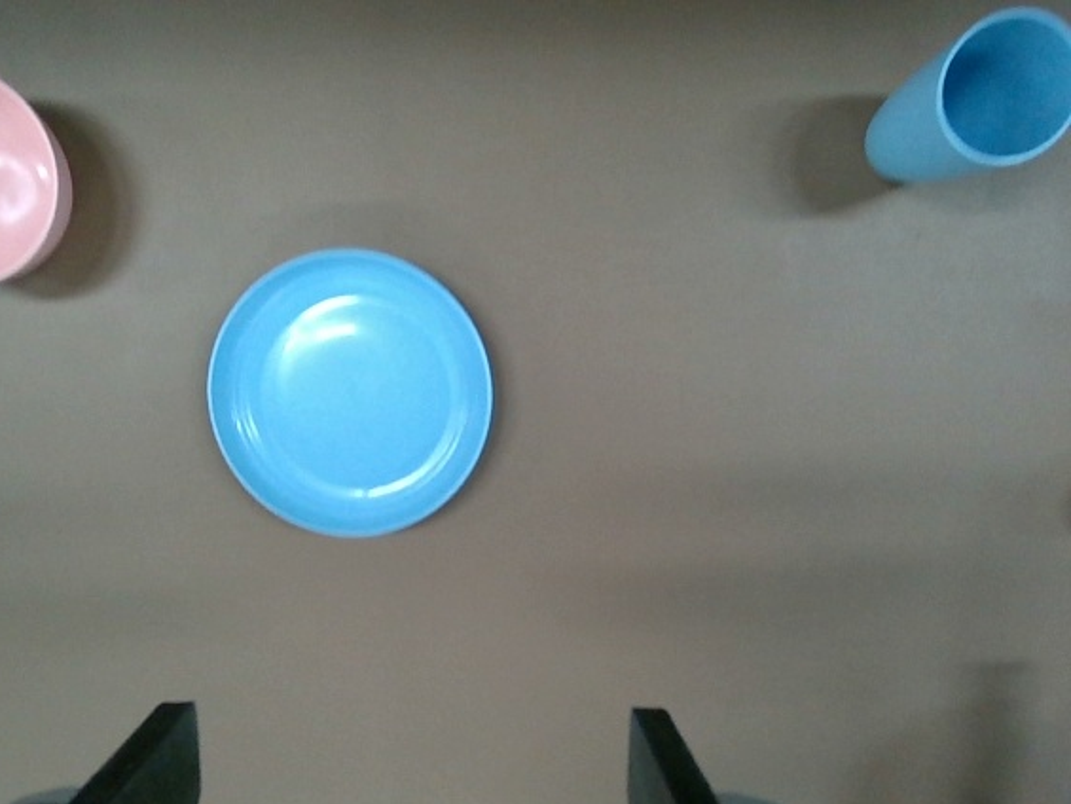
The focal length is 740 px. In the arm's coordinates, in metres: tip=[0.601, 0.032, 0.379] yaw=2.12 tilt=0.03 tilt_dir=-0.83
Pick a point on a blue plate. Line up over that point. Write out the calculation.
Blue plate: pixel (347, 374)
Where the gripper would land: (466, 480)
Gap right in the picture ≈ -0.084 m
Gap up in the picture ≈ 0.075 m
Picture right, in the arm's axes = (cos(yaw), sin(yaw)) = (cos(2.12), sin(2.12)) = (-0.522, 0.853)
Picture up, in the arm's axes = (-sin(yaw), cos(yaw)) = (-0.853, -0.522)
Move = gap right × picture right + gap up × picture up = -0.084 × (-0.522, 0.853) + 0.075 × (-0.853, -0.522) = (-0.020, -0.111) m
Target = tip + move = (0.601, 0.032) + (-0.020, -0.111) = (0.581, -0.079) m
Distance to move = √((-0.020)² + (-0.111)²) = 0.113 m
Lined up already (within 0.02 m)? 0.113 ≥ 0.02, so no
